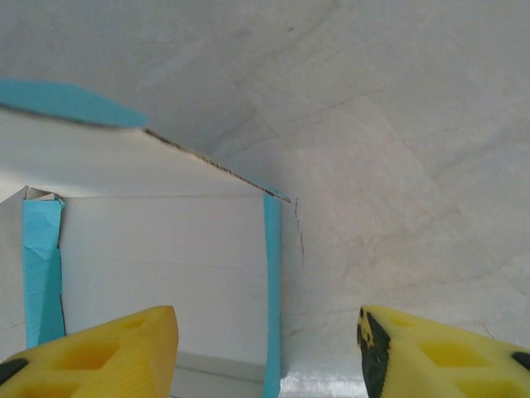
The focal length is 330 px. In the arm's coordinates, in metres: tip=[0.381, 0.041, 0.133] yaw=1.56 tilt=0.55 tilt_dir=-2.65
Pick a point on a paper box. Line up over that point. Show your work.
Paper box: at (162, 227)
Spot straight below the gripper: (319, 258)
Error right in the picture ≈ -0.117 m
Error up in the picture ≈ 0.019 m
Picture right, in the arm's axes = (cos(yaw), sin(yaw)) = (cos(1.56), sin(1.56)) = (0.011, 1.000)
Picture up, in the arm's axes = (-sin(yaw), cos(yaw)) = (-1.000, 0.011)
Move = error right · picture right + error up · picture up = -0.117 · (0.011, 1.000) + 0.019 · (-1.000, 0.011) = (-0.020, -0.117) m
Goal = tip + move = (0.381, 0.041) + (-0.020, -0.117) = (0.361, -0.076) m
Distance to move = √((-0.020)² + (-0.117)²) = 0.119 m
Lined up already (within 0.02 m)? 0.119 ≥ 0.02, so no
